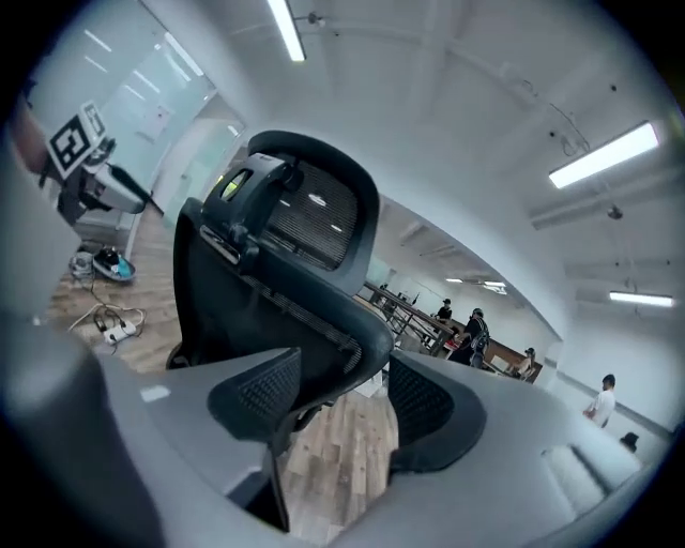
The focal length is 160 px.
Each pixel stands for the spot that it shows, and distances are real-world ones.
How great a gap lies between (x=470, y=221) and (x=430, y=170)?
943 millimetres

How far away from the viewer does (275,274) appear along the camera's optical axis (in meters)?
0.191

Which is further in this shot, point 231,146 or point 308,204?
point 231,146

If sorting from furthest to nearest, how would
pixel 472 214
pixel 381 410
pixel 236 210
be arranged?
pixel 472 214
pixel 381 410
pixel 236 210

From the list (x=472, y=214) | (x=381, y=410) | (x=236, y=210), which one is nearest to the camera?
(x=236, y=210)

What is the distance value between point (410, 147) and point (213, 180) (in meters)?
3.380

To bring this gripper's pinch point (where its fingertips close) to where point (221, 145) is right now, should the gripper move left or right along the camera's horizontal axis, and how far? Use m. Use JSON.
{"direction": "left", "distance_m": 2.292}

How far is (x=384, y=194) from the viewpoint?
2114 millimetres

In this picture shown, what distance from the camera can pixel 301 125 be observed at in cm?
219.6

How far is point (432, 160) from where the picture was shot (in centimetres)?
194.6

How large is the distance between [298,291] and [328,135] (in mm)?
2982

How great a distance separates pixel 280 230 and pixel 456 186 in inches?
107.29

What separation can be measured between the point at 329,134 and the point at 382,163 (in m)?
1.029

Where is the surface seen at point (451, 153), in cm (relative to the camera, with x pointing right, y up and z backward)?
(161.8, 177.7, -184.7)

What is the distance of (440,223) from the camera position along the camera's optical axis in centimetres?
204.1

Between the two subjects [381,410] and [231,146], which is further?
[231,146]

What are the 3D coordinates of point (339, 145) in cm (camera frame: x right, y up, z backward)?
(-6.2, 197.8, -215.1)

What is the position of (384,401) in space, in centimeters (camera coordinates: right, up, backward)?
(48.0, -153.3, -156.1)

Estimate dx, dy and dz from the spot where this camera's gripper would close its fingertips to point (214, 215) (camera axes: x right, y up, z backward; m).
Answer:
(-0.158, 0.124, -0.062)

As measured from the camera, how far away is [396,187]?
208.9cm

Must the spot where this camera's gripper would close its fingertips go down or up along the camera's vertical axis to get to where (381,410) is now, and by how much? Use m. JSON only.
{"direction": "down", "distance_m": 1.465}

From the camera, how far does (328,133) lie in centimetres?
215.5

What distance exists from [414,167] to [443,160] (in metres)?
0.488

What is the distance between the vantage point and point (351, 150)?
2.135 metres

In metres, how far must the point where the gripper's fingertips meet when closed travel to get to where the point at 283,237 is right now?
0.183

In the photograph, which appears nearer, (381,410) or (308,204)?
(308,204)

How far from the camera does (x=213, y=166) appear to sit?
85.45 inches
